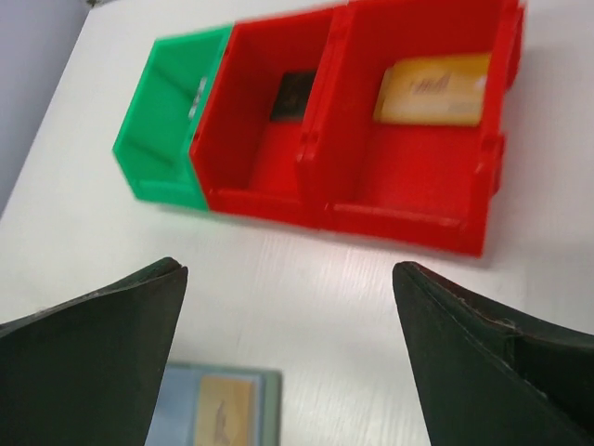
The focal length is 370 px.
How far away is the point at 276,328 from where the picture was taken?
318 mm

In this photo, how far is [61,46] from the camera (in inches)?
29.70

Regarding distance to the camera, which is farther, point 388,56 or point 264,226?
point 264,226

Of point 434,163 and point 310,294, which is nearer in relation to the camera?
point 434,163

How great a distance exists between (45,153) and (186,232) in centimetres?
41.2

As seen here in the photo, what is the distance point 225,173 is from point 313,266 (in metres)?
0.125

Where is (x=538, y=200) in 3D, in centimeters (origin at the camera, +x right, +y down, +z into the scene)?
(17.0, -1.4, 25.2)

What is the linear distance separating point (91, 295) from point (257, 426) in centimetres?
25.0

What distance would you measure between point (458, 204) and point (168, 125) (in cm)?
33.0

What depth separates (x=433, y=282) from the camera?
0.112 meters

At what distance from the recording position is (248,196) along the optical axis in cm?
32.0

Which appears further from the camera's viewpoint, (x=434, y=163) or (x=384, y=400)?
(x=434, y=163)

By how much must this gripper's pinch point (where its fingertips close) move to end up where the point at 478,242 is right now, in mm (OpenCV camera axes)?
(122, -4, 86)

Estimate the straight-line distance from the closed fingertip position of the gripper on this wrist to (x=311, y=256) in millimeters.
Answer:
175

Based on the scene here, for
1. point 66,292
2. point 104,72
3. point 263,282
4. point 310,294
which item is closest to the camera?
point 310,294

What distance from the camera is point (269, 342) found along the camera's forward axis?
31.7 cm

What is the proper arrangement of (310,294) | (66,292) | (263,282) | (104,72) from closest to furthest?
(310,294), (263,282), (66,292), (104,72)

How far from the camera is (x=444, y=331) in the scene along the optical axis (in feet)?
0.329

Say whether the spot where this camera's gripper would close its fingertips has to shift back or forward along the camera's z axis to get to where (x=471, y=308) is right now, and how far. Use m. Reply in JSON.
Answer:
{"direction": "back", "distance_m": 0.058}

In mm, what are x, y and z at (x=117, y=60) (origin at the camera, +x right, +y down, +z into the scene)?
(-300, -269, 610)

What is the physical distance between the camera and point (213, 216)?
39.5 centimetres

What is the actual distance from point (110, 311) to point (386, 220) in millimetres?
202

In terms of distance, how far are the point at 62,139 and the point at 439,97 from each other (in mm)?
612

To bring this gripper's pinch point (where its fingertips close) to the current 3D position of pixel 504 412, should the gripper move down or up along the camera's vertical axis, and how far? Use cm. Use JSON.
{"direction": "down", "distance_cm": 2.0}

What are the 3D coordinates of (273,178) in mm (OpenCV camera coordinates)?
(-21, -41, 366)

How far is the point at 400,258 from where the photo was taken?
285 mm

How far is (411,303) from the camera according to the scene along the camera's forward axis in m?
0.128
